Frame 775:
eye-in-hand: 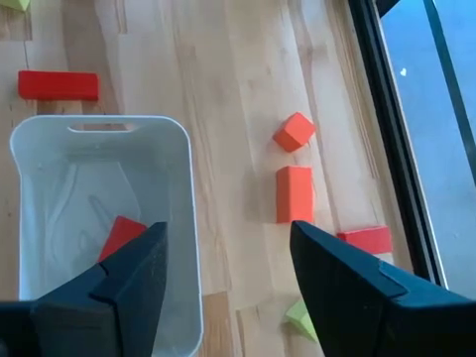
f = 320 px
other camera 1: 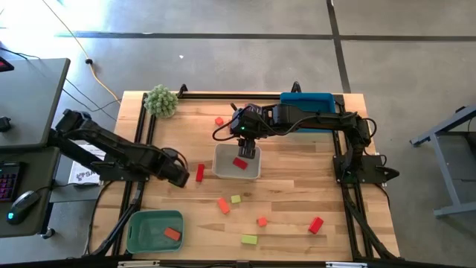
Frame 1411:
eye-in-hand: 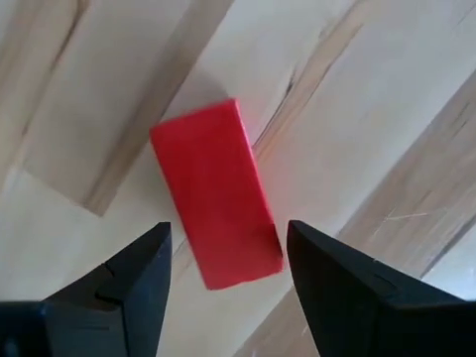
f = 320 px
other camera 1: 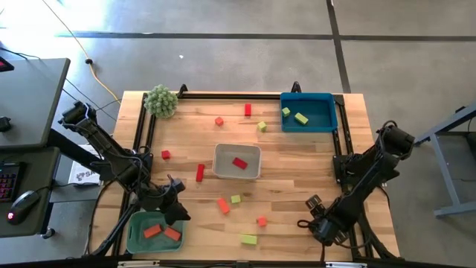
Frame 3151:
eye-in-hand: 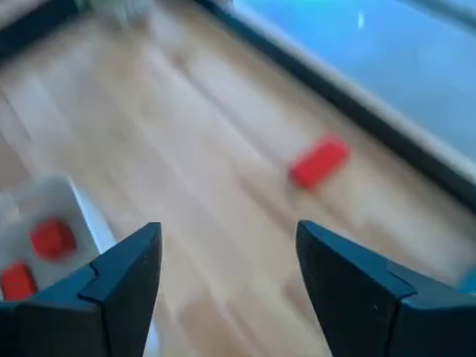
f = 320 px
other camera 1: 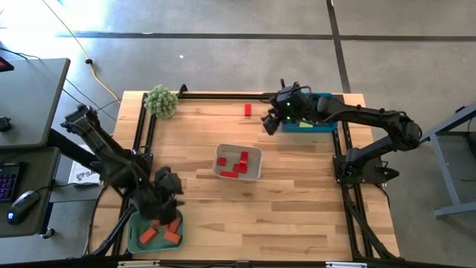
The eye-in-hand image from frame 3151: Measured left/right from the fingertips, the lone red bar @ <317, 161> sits 11 cm to the right.
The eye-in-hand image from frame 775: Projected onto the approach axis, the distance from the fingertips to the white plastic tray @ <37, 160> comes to 18 cm.
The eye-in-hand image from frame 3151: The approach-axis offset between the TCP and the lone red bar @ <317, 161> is 22 cm.
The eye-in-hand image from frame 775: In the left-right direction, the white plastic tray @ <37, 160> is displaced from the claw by 16 cm to the left.
